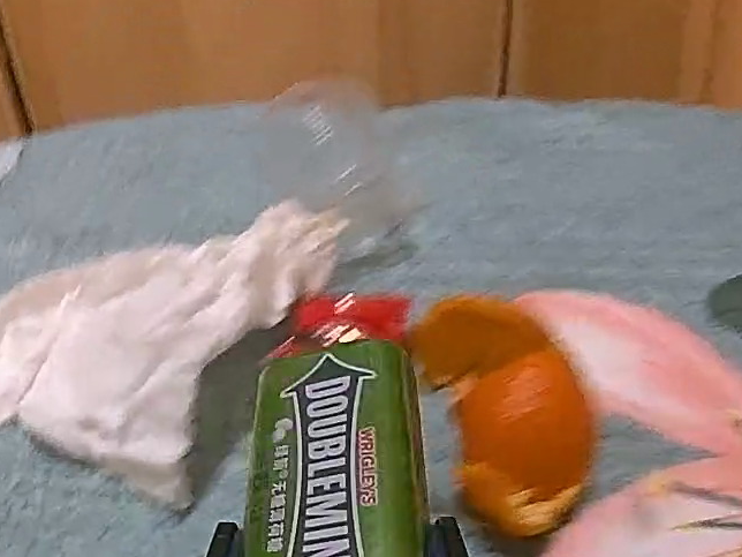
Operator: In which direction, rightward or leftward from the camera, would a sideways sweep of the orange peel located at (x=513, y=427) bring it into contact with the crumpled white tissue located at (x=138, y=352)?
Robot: leftward
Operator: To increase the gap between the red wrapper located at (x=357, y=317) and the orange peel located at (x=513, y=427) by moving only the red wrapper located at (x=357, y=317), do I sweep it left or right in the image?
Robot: left
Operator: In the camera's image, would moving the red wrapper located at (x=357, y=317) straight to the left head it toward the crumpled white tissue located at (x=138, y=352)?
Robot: yes
